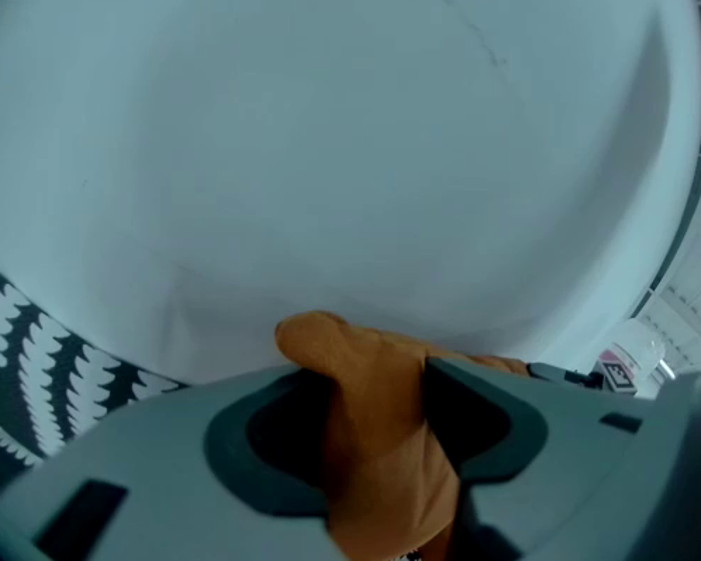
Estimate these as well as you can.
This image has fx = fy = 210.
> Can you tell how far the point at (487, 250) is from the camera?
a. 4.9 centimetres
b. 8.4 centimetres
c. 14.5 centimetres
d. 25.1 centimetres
c.
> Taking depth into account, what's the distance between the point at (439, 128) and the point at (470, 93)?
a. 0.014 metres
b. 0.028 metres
b.
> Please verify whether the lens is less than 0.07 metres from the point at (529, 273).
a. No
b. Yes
a.
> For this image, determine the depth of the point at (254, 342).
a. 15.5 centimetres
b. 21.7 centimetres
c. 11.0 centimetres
a.
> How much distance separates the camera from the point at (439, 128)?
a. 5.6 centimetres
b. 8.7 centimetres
b.
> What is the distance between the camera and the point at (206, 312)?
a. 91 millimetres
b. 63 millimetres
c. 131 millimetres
c.
